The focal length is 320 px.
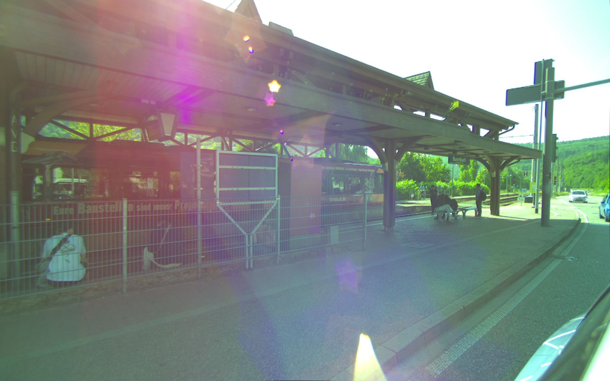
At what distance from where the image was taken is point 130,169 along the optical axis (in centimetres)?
1269

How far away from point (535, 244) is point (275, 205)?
21.6 feet

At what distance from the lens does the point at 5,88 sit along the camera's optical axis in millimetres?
4663

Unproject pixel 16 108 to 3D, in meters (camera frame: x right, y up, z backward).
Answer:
(-4.28, 1.13, -4.75)

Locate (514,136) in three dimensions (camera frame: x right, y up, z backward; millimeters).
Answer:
(25195, 5736, -37193)

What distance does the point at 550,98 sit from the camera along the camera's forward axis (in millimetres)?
12406

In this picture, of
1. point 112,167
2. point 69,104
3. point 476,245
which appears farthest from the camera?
point 112,167

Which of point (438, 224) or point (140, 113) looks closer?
point (140, 113)

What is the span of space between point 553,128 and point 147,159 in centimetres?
1641

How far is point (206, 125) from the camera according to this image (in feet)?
26.9

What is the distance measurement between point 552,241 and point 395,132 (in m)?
5.00

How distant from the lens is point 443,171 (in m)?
78.0

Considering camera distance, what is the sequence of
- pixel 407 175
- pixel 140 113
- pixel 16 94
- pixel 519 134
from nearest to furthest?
1. pixel 16 94
2. pixel 140 113
3. pixel 519 134
4. pixel 407 175

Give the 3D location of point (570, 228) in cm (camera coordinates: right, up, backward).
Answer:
(960, -143, -1125)

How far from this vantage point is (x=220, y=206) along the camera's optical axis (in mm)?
5111

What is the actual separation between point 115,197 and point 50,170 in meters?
3.22

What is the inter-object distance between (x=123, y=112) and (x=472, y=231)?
10.6m

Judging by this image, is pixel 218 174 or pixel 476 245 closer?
pixel 218 174

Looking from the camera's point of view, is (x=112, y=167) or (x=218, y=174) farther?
(x=112, y=167)

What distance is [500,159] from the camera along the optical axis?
17.3 meters

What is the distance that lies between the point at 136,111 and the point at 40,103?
2352mm

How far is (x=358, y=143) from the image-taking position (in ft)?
39.1

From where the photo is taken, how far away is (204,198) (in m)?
4.97
